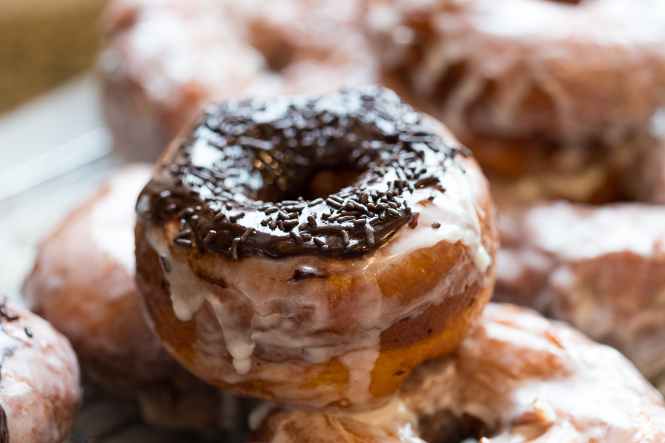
| the doughnut at (x=312, y=248) width, estimated (cm) | 9 |
| the chocolate glaze topping distance from viewpoint (cm) | 26 |
| the doughnut at (x=312, y=248) depth (from camera) (cm) | 22 |
| est. distance the doughnut at (x=312, y=248) to the chocolate glaze topping at (x=277, y=168) (cm) | 5 |
| length of the chocolate glaze topping (cm) | 8 |
